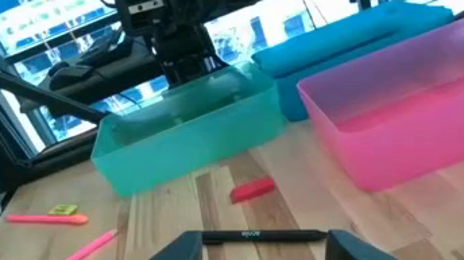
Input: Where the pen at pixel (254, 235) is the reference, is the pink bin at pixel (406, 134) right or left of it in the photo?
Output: right
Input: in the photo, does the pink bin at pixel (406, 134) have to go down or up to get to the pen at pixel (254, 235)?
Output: down
